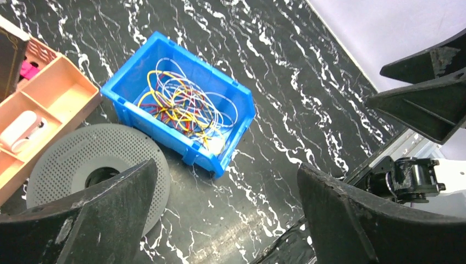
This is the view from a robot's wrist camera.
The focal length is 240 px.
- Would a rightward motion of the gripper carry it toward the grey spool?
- No
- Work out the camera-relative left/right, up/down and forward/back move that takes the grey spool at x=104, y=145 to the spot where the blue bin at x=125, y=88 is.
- Right by 2.5 centimetres, up by 9.6 centimetres and forward by 2.2 centimetres
